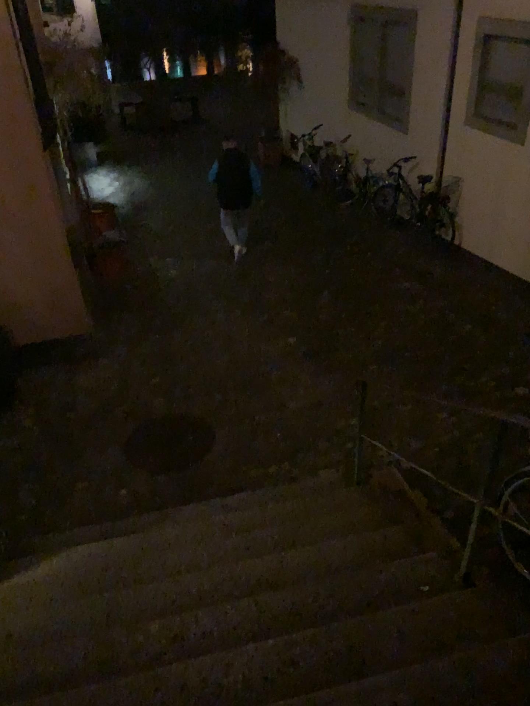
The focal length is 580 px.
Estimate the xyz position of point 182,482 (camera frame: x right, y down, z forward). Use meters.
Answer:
(-0.58, 0.98, 4.18)

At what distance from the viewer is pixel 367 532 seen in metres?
3.06

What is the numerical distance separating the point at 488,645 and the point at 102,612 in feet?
5.36

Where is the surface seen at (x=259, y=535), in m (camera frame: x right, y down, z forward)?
(-0.02, 1.05, 3.22)

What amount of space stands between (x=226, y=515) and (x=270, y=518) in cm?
30

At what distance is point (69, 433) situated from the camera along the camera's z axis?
4727mm

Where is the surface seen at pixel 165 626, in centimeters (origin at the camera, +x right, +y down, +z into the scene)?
(-41, 117, 242)

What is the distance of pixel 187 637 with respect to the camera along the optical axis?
2314 millimetres

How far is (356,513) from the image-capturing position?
3355 mm

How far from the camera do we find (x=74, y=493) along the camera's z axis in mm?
4133

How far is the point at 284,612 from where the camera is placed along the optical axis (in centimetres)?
241

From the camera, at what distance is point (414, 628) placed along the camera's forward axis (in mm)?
2158

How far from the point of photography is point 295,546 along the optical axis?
3.02 meters

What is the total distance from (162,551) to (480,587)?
5.41ft

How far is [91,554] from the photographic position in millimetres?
3322
